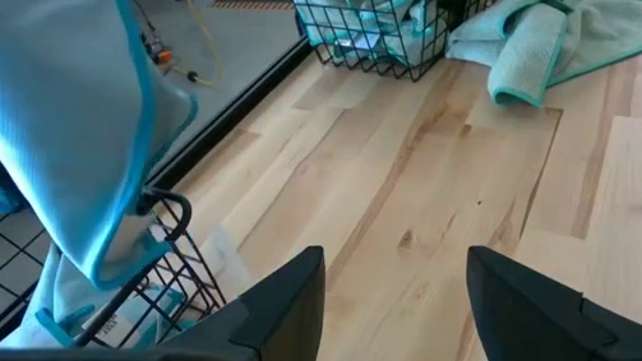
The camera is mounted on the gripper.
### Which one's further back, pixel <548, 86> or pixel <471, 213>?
Pixel <548, 86>

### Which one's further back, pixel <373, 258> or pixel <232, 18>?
Pixel <232, 18>

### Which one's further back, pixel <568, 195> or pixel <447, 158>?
Pixel <447, 158>

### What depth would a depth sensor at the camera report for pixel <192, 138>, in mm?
509 millimeters

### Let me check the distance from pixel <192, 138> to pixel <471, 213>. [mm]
337 millimeters

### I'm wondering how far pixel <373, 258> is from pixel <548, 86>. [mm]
272 millimeters

